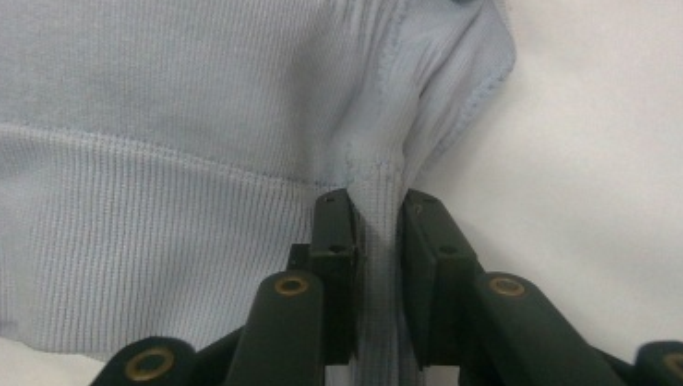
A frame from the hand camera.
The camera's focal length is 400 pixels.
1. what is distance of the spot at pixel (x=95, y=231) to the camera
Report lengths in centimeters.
9.8 cm
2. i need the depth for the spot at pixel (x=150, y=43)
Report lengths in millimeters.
107 mm
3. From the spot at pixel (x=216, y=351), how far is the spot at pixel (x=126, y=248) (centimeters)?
5.1 cm
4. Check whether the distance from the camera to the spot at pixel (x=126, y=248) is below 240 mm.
yes
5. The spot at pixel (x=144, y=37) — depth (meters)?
0.107 m
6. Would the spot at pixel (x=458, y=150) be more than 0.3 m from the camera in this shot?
no
